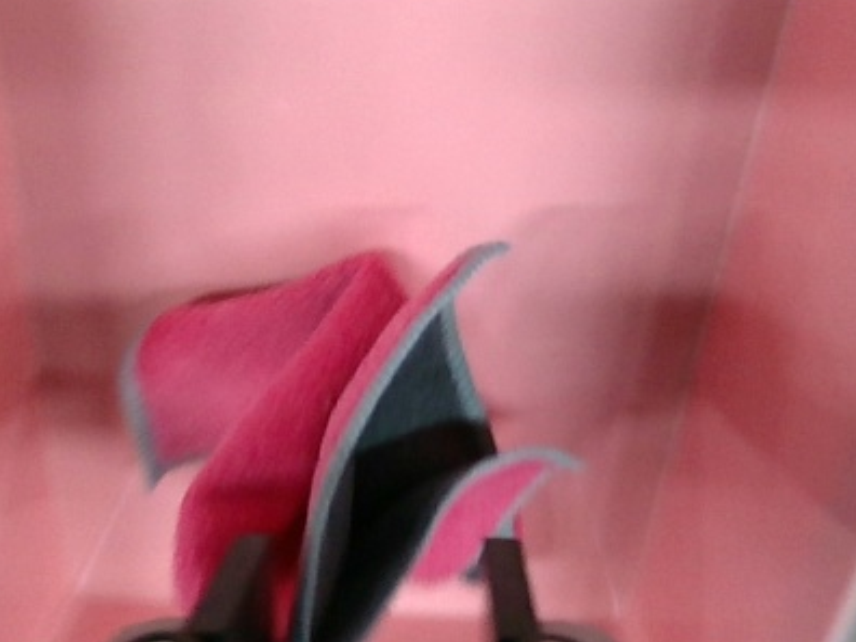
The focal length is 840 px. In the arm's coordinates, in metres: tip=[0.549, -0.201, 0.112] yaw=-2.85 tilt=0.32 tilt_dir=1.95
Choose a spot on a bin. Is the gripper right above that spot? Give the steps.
Bin: at (117, 39)
Spot straight below the gripper: (385, 492)
Offset right in the image: about -0.072 m
Offset up in the image: about 0.087 m
Image right, in the arm's axes = (cos(yaw), sin(yaw)) = (cos(-2.85), sin(-2.85)) = (-0.958, -0.287)
Image up, in the arm's axes = (-sin(yaw), cos(yaw)) = (0.287, -0.958)
Move = offset right * image right + offset up * image up = -0.072 * (-0.958, -0.287) + 0.087 * (0.287, -0.958) = (0.094, -0.063) m
Goal = tip + move = (0.549, -0.201) + (0.094, -0.063) = (0.643, -0.264) m
Length of the move = sqrt(0.094^2 + (-0.063)^2) = 0.113 m
Lined up (within 0.02 m)? 0.113 >= 0.02, so no
